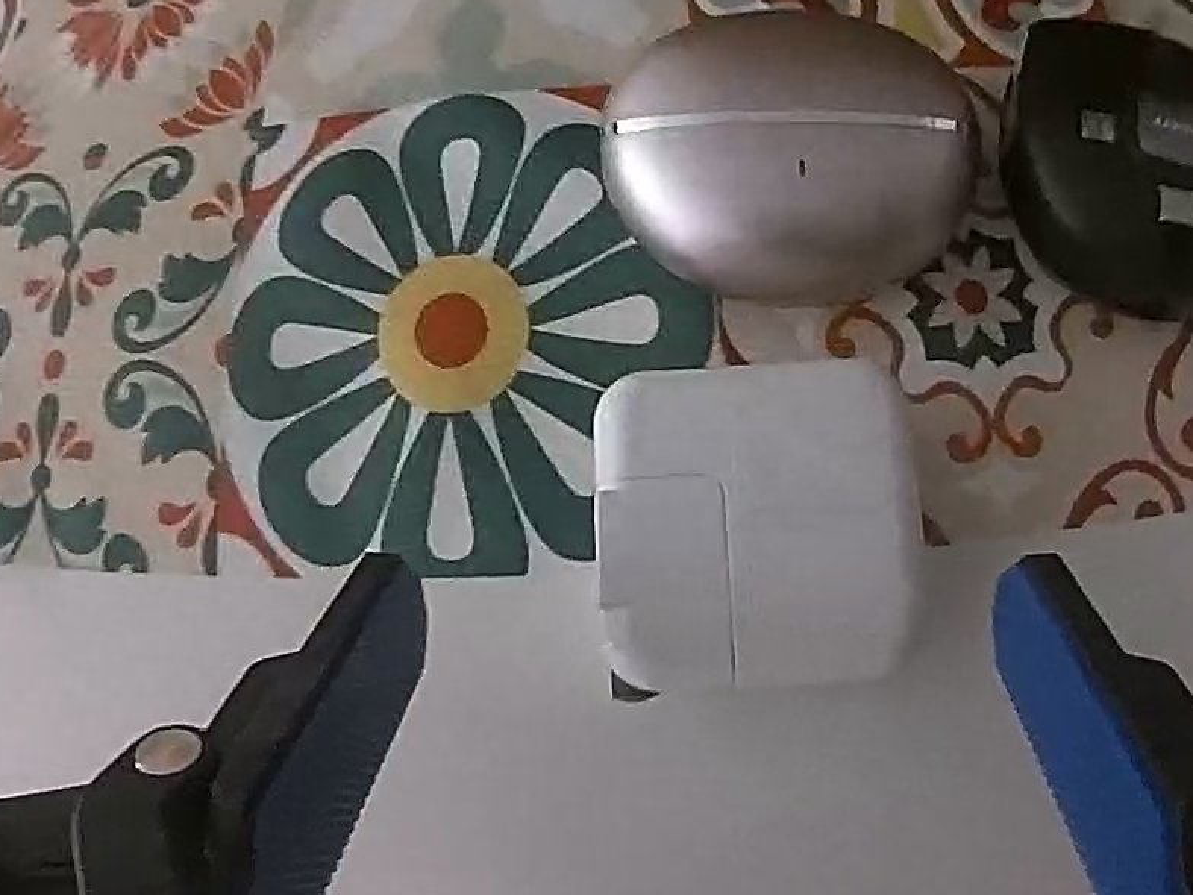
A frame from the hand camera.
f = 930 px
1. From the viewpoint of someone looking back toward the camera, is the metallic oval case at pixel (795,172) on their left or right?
Left.
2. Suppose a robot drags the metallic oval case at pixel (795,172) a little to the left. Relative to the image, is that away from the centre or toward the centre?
Toward the centre.
